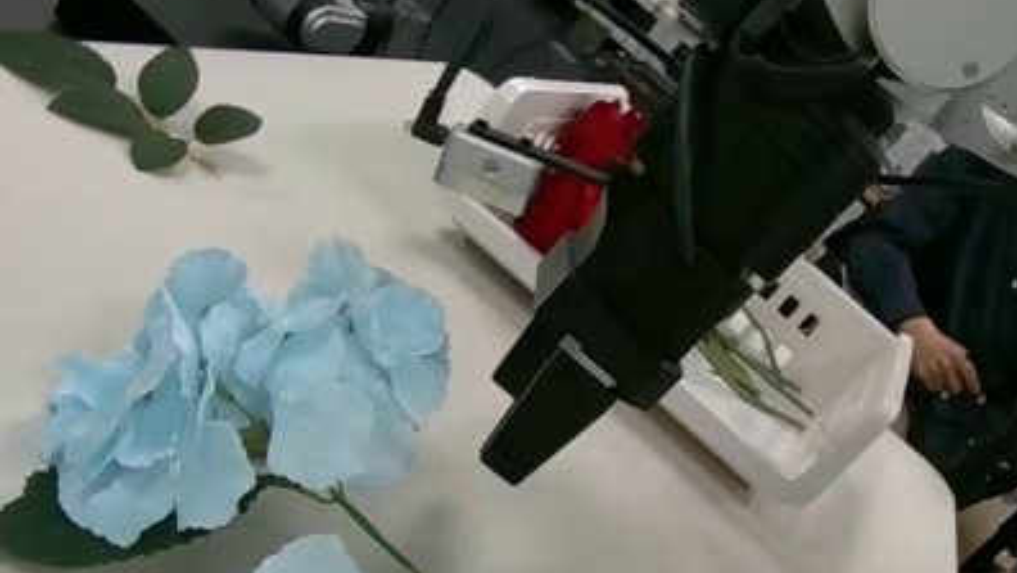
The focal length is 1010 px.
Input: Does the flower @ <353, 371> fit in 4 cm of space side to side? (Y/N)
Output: N
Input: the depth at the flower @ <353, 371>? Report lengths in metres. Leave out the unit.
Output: 0.372
